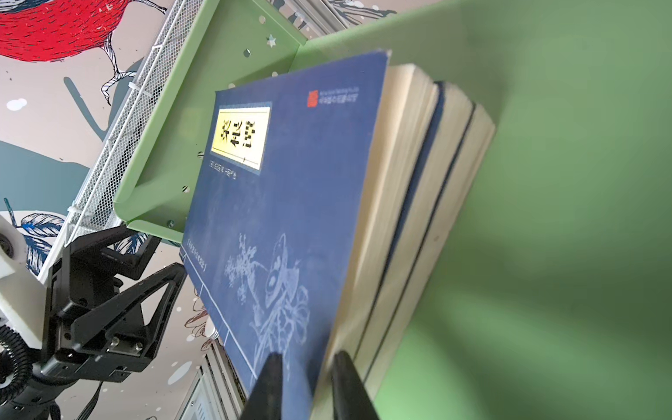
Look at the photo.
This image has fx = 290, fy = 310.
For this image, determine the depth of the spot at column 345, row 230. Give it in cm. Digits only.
9.2
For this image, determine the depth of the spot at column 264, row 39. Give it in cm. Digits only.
24.1
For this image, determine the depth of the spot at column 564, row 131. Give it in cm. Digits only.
10.4
